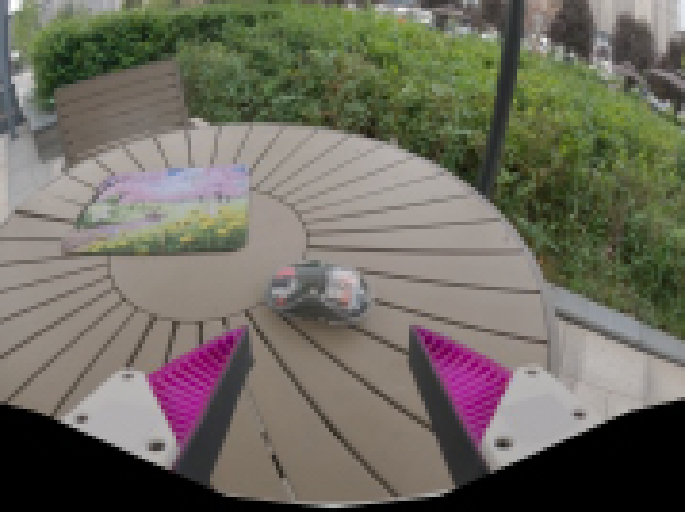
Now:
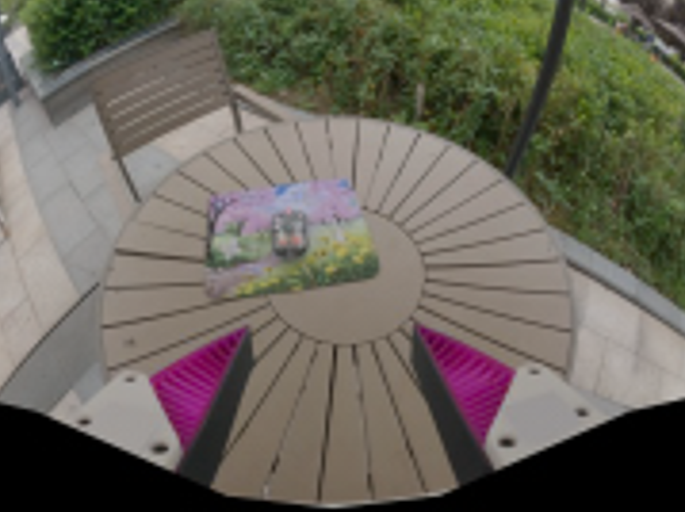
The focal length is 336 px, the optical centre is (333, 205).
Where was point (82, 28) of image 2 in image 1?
[79, 70]
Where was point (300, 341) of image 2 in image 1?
[118, 305]
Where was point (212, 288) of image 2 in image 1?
[66, 244]
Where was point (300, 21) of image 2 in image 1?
[282, 81]
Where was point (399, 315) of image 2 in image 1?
[251, 295]
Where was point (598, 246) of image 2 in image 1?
[595, 295]
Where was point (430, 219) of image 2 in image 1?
[333, 202]
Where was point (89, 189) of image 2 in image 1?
hidden
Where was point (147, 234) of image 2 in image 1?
[44, 201]
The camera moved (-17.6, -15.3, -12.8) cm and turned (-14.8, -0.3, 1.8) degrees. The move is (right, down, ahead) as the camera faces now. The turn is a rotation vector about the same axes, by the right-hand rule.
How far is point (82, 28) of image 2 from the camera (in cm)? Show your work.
In image 1: (79, 70)
Lens distortion: too large to triangulate
Depth by eye ≈ 212.8 cm
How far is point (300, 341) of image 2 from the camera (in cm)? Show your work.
In image 1: (118, 305)
Lens distortion: too large to triangulate
Depth by eye ≈ 43.5 cm
